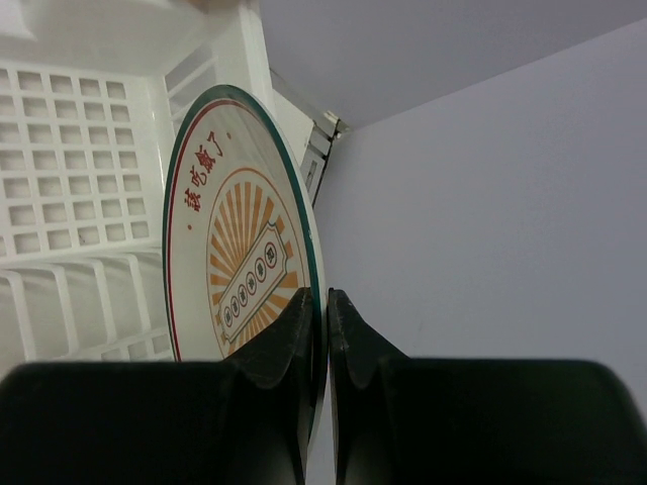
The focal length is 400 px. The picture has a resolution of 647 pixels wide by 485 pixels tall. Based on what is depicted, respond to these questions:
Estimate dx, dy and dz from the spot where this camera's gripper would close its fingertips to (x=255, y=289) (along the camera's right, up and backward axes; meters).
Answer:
(-0.033, -0.004, -0.057)

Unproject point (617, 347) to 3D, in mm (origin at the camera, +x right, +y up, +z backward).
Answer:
(187, -67, -248)

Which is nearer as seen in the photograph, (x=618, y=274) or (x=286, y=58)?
(x=618, y=274)

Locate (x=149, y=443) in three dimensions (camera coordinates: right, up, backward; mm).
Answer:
(-13, -15, -30)

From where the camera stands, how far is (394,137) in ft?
1.585

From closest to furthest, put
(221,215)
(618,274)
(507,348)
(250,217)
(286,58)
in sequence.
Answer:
1. (250,217)
2. (221,215)
3. (618,274)
4. (507,348)
5. (286,58)

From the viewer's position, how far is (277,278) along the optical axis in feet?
0.614

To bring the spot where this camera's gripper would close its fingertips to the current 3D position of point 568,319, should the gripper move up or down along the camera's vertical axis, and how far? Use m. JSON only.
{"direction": "down", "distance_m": 0.034}

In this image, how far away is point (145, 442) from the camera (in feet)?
0.098

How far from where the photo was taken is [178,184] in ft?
0.844

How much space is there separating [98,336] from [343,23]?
14.09 inches

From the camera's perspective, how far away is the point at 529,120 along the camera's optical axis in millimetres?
357

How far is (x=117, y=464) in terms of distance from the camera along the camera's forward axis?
29 mm

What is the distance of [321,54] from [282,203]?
32.5cm

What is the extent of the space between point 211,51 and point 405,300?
269 mm

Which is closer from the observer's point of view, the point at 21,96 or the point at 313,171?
the point at 21,96

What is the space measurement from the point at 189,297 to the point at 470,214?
254 millimetres

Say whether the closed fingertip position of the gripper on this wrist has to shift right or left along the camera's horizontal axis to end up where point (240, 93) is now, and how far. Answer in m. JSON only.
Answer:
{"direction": "left", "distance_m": 0.036}

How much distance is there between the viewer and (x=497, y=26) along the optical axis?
348mm

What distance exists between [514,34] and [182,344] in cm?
37.7

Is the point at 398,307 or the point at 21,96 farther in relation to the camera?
the point at 398,307

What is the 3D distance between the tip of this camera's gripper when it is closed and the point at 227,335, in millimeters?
107

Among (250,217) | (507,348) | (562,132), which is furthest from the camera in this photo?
(562,132)

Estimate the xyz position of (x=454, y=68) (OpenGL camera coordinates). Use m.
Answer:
(0.138, 0.177, -0.405)

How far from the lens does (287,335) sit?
96mm

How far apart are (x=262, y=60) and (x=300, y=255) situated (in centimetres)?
16.2

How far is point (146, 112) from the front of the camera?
1.114ft
